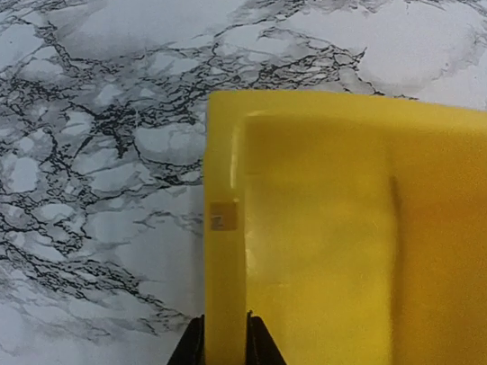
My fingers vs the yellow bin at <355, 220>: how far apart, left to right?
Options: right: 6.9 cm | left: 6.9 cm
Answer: right: 6.9 cm
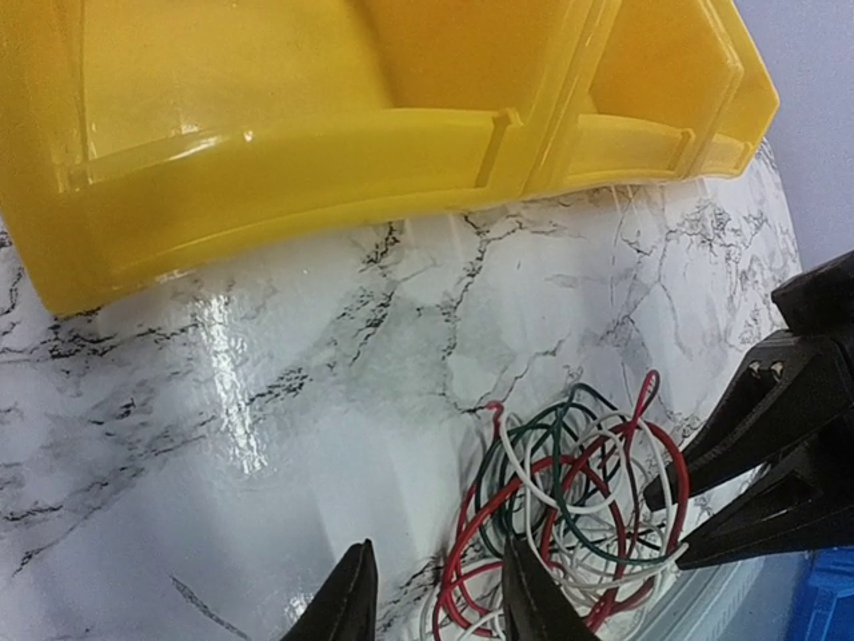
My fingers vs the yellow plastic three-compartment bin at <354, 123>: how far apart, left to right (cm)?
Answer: left: 1.7 cm
